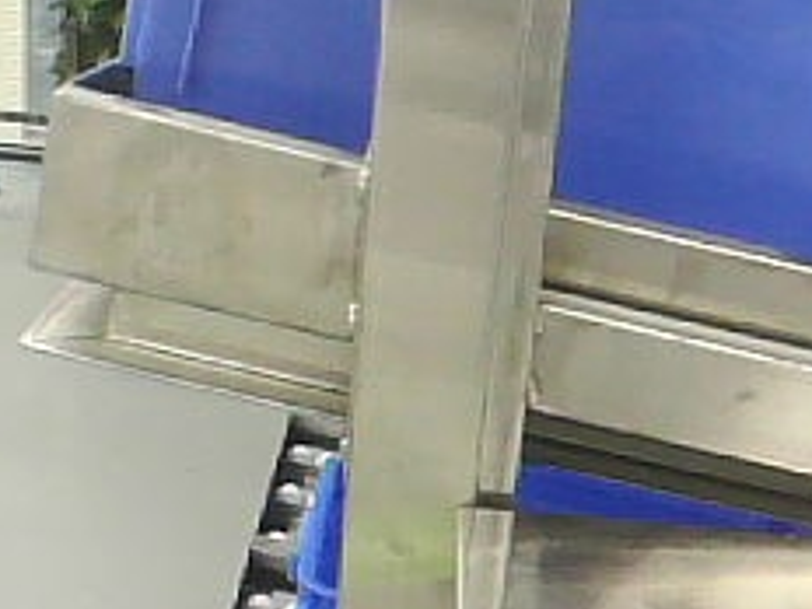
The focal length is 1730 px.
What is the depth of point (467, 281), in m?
0.608
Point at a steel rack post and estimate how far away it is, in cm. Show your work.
Location: (449, 327)
Edge pixels: (354, 376), (525, 395)
Size in pixels = √((525 − 354)² + (395 − 376)²) = 172 px
Physical size ≈ 6.2 cm
Distance from the camera = focal length × physical size ÷ size in pixels = 1730 × 6.2 ÷ 172 = 62.4 cm
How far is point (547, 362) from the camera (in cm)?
63.7
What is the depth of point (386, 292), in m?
0.612
